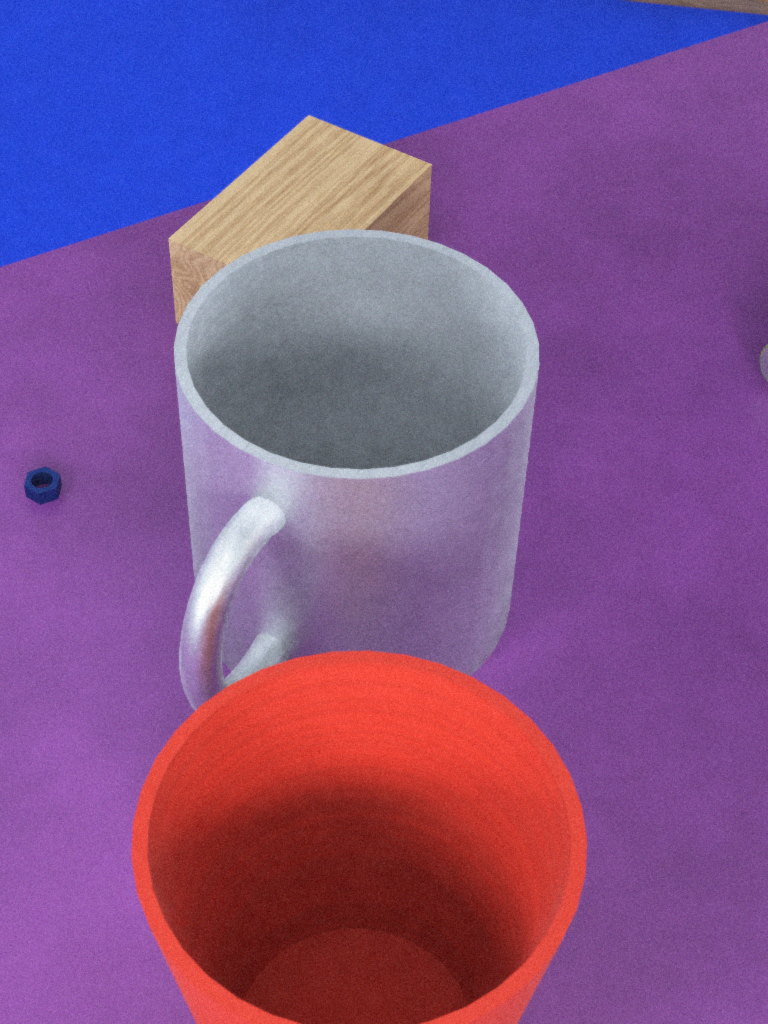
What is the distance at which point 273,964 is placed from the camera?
410 mm

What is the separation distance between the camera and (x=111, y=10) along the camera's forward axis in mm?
1935

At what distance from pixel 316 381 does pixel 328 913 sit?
0.499 feet

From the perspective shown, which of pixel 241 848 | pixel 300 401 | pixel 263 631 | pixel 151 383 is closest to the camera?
pixel 241 848

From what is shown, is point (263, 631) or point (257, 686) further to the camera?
point (263, 631)

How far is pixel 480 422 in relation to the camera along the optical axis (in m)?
0.48

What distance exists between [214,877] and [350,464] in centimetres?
17.1

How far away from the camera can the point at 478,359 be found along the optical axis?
1.515 feet

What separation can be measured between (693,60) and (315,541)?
0.35 m

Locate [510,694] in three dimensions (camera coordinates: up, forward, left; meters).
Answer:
(-0.049, 0.469, -0.034)

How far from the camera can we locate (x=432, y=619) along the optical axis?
0.44 meters

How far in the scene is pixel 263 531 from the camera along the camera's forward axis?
1.313ft

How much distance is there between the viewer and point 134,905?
0.42 m

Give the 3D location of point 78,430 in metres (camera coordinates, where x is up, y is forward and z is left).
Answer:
(0.025, 0.531, 0.093)

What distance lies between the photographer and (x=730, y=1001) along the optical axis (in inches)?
16.16

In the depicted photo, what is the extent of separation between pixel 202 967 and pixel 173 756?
5.5 cm

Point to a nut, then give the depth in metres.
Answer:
[40,479], 0.515 metres

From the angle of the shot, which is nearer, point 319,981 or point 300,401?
point 319,981
